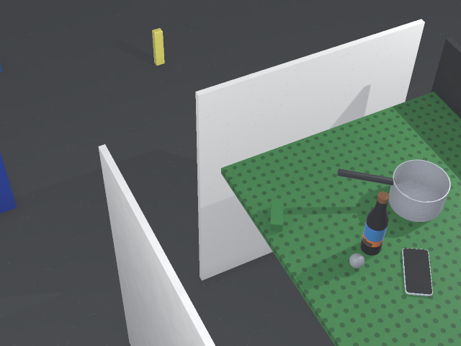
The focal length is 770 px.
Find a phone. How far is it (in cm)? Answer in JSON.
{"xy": [417, 272], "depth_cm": 218.5}
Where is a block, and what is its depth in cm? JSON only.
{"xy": [276, 215], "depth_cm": 228.3}
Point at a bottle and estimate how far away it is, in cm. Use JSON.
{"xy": [375, 226], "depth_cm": 213.4}
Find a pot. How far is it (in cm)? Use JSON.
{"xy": [413, 185], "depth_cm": 240.8}
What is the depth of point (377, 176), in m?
2.30
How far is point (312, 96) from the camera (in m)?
2.65
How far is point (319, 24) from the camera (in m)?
4.28
